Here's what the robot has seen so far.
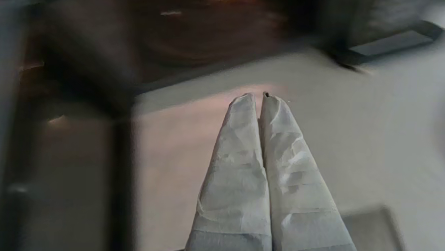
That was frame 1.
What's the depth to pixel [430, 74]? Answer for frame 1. ~49.7 cm
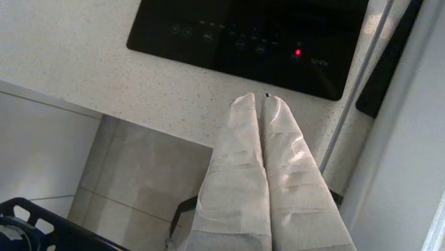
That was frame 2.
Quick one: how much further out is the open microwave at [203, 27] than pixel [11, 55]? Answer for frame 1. ~24.9 cm
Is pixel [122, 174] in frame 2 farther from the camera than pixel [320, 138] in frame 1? yes
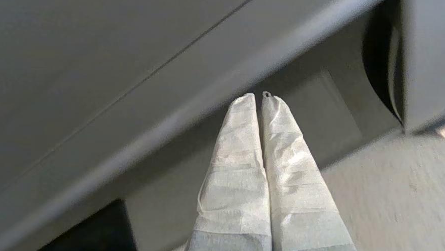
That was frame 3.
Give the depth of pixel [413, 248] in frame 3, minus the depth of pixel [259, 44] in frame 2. -9.9 cm
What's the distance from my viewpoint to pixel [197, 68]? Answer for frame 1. ~54.5 cm
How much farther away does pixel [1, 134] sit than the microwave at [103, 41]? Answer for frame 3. ~3.4 cm
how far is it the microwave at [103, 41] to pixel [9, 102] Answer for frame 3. ~9.1 cm
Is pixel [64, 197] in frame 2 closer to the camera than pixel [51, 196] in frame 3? no
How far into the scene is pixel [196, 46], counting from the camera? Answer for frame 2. ~44.7 cm
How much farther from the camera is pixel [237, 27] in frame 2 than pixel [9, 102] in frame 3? 22.2 cm
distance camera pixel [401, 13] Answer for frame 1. ~44.6 cm
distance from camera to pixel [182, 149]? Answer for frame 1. ~52.8 cm
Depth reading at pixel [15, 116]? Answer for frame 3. ~20.5 cm
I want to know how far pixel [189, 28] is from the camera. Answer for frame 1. ~56.4 cm
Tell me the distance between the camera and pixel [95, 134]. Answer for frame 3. ~16.1 cm
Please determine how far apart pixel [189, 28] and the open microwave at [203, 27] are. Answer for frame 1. ~2.5 cm
